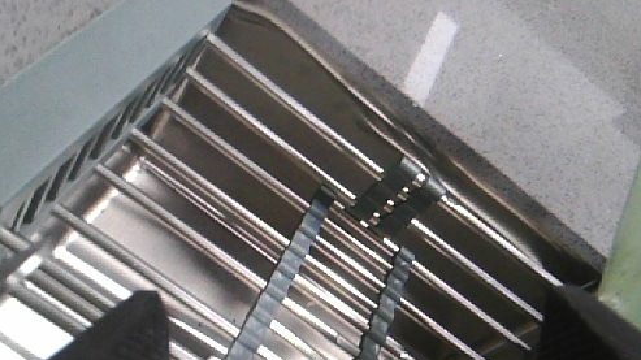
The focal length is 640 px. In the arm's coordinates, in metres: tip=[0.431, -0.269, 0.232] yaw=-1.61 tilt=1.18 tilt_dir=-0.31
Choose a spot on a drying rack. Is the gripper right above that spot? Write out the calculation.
Drying rack: pixel (349, 199)
Where the gripper would land: below the image
Offset right in the image ≈ 0.125 m
Offset up in the image ≈ 0.220 m
Image right, in the arm's axes = (cos(yaw), sin(yaw)) = (cos(-1.61), sin(-1.61)) = (-0.039, -0.999)
Image up, in the arm's axes = (-sin(yaw), cos(yaw)) = (0.999, -0.039)
Move = offset right × image right + offset up × image up = 0.125 × (-0.039, -0.999) + 0.220 × (0.999, -0.039) = (0.215, -0.133) m
Goal = tip + move = (0.431, -0.269) + (0.215, -0.133) = (0.646, -0.402) m
Distance to move = √(0.215² + (-0.133)²) = 0.253 m
Lined up (within 0.02 m)? 0.253 ≥ 0.02, so no
